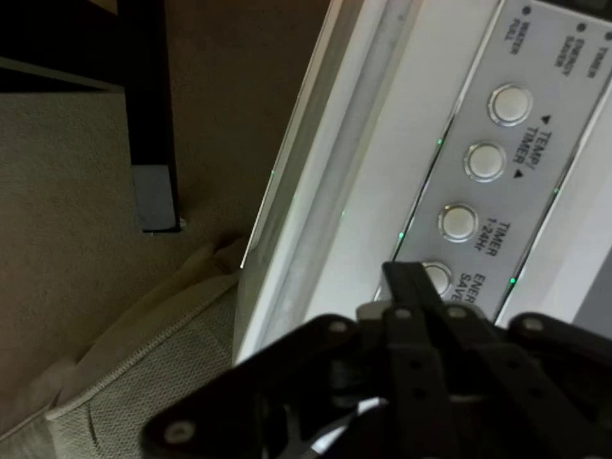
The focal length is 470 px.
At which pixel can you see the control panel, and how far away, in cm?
(495, 197), 17.9 cm

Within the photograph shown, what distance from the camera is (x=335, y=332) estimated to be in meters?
0.12

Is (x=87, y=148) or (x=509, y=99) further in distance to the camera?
(x=87, y=148)

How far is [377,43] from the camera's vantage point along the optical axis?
19.6 cm

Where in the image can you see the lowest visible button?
(440, 279)

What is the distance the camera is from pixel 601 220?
0.561 feet

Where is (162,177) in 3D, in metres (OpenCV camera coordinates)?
(-0.281, -0.102, 0.933)

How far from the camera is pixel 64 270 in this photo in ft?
3.67

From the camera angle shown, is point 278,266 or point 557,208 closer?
point 557,208

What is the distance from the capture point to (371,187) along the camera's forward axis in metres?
0.19

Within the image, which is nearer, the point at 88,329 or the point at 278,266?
the point at 278,266

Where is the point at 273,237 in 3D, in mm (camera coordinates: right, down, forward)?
(-16, 4, 239)

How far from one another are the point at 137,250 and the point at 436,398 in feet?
3.57

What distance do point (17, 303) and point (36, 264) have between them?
0.12 meters

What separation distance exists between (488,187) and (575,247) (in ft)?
0.13

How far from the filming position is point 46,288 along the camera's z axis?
113.1 cm

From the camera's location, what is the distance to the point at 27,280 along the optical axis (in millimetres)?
1129

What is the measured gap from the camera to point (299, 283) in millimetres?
223

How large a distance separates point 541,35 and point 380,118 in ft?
0.21
